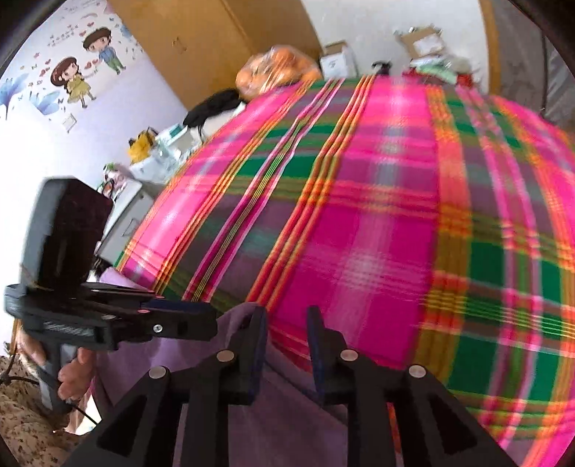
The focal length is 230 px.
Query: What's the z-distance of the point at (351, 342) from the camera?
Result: About 13.1 centimeters
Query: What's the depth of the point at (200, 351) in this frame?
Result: About 15.2 centimeters
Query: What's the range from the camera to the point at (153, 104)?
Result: About 112.7 centimeters
